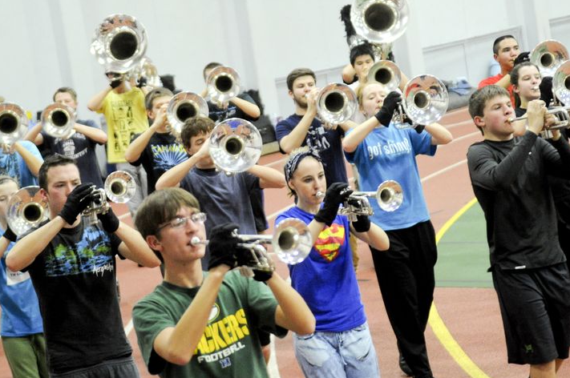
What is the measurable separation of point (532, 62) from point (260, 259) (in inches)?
181

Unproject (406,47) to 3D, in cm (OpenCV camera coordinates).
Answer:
(308, -361, 2395)

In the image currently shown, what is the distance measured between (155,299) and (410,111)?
315 centimetres

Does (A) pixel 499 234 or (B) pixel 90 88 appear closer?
(A) pixel 499 234

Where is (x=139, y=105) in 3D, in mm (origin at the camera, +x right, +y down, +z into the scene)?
(-1557, -894, 10026)

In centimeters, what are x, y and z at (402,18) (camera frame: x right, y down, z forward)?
(96, -140, 771)

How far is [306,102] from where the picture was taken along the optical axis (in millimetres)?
7644

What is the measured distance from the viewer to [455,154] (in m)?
17.1

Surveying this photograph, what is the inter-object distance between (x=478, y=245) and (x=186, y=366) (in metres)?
7.44

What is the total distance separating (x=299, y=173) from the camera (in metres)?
5.20

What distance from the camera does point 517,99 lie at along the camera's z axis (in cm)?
729

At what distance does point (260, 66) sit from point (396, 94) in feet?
52.1

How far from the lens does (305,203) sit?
5.25 m

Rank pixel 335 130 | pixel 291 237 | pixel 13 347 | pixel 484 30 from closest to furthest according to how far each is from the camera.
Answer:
1. pixel 291 237
2. pixel 13 347
3. pixel 335 130
4. pixel 484 30

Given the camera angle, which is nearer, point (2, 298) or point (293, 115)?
point (2, 298)

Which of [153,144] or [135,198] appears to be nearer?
[153,144]

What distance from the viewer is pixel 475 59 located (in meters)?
26.4

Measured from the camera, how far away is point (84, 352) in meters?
4.93

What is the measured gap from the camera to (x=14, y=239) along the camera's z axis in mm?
5603

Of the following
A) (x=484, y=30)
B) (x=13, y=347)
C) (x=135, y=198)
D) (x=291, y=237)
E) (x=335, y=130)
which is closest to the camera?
(x=291, y=237)

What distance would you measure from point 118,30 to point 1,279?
2.04 m

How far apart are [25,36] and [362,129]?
46.1ft

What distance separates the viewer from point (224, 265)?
340 cm
